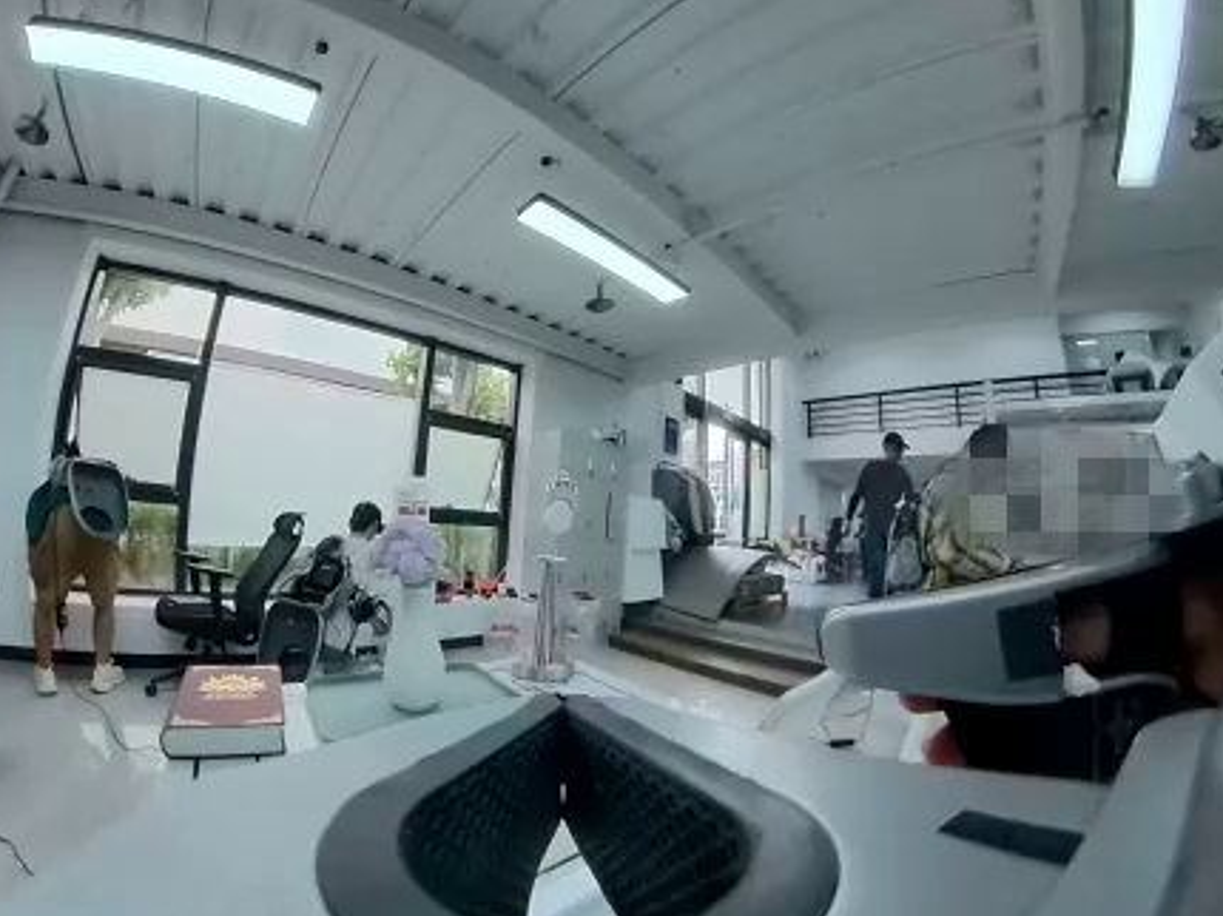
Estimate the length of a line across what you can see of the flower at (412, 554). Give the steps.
Actual size: about 11.3 cm
Endpoints: (376, 536), (440, 568)
Size in pixels = sqrt((440 - 376)^2 + (568 - 536)^2) = 72 px
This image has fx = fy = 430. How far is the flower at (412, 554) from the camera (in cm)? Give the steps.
Depth = focal length * actual size / size in pixels = 430 * 11.3 / 72 = 67.5 cm
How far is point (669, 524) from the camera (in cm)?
433.4
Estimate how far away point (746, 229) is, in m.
2.19
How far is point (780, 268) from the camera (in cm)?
252.6
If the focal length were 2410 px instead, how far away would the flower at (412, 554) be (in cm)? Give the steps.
Depth = focal length * actual size / size in pixels = 2410 * 11.3 / 72 = 378.2 cm
